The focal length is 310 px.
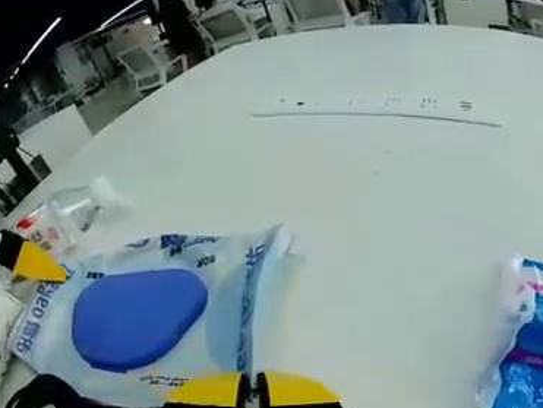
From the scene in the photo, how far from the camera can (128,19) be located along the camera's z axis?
4.336 m

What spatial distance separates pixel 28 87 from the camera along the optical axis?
3663 millimetres

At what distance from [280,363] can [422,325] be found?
0.072 m

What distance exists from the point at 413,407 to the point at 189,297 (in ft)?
0.431

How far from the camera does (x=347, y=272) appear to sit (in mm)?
166

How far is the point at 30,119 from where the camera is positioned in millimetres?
3768

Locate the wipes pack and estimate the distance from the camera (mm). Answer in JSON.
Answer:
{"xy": [150, 316], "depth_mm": 161}

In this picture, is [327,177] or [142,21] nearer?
[327,177]

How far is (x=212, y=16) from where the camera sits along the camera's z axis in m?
2.366

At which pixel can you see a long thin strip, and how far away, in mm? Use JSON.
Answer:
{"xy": [376, 113], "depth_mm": 301}

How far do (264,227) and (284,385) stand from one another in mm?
133

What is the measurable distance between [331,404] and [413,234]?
0.406 ft

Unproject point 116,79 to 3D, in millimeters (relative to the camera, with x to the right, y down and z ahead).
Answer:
(-2611, -2228, 4568)

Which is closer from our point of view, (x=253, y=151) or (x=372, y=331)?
(x=372, y=331)

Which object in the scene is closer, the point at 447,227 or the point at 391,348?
the point at 391,348

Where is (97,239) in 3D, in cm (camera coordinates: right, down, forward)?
(-17.0, 3.2, 26.7)

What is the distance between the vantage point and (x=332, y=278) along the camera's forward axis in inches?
6.52

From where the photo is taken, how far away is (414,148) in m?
0.238

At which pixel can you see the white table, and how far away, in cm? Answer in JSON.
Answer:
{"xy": [420, 199], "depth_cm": 19.2}

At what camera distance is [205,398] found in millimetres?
79
